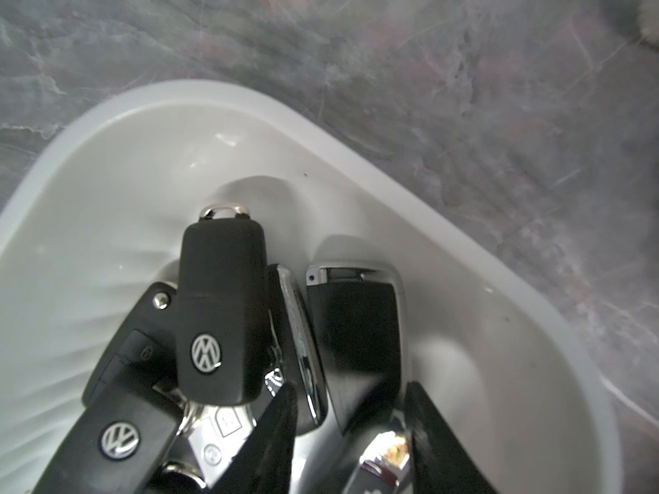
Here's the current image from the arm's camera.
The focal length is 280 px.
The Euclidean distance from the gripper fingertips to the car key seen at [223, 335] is 4.7 cm.
